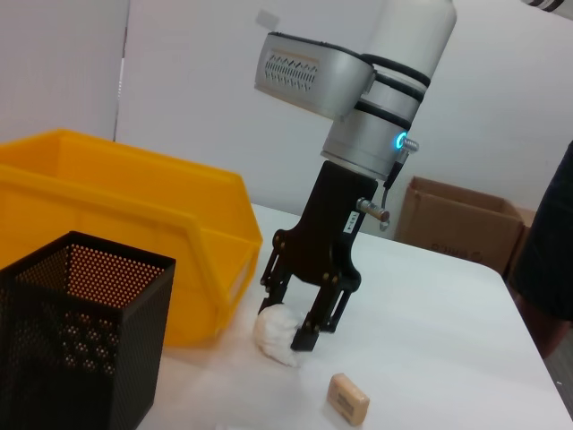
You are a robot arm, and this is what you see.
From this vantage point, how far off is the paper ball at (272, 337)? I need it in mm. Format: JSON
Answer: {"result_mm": 457}
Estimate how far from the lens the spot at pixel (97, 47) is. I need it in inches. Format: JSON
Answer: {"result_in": 30.0}
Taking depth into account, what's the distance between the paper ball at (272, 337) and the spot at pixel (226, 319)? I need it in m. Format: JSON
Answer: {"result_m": 0.046}
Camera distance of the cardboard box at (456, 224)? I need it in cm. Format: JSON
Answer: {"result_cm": 255.5}
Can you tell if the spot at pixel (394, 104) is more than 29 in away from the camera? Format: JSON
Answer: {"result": false}
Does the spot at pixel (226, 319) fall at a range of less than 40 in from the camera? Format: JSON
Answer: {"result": true}
